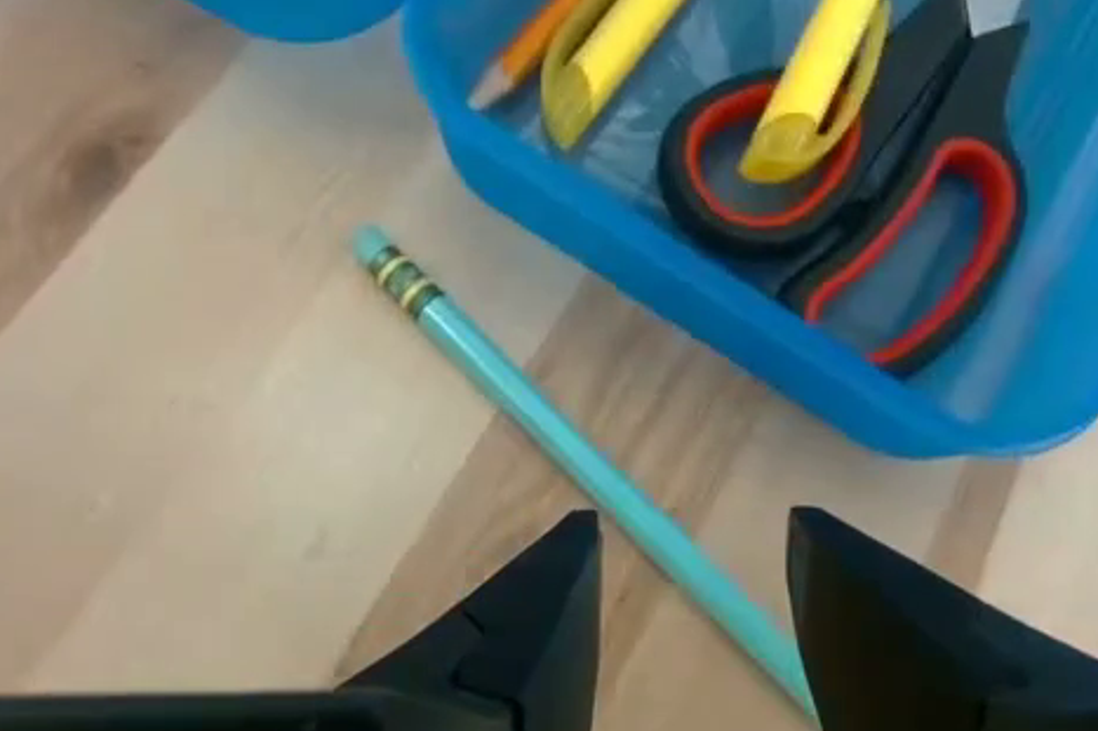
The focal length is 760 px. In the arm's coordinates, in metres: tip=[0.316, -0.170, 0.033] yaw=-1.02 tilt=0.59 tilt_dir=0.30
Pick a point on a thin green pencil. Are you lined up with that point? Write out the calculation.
Thin green pencil: pixel (567, 461)
Spot straight below the gripper: (638, 557)
Gap right in the picture ≈ -0.014 m
Gap up in the picture ≈ 0.019 m
Picture right, in the arm's axes = (cos(yaw), sin(yaw)) = (cos(-1.02), sin(-1.02)) = (0.523, -0.852)
Picture up, in the arm's axes = (-sin(yaw), cos(yaw)) = (0.852, 0.523)
Move = gap right × picture right + gap up × picture up = -0.014 × (0.523, -0.852) + 0.019 × (0.852, 0.523) = (0.009, 0.022) m
Goal = tip + move = (0.316, -0.170) + (0.009, 0.022) = (0.325, -0.148) m
Distance to move = √(0.009² + 0.022²) = 0.024 m
Lined up (within 0.02 m)? 0.024 ≥ 0.02, so no
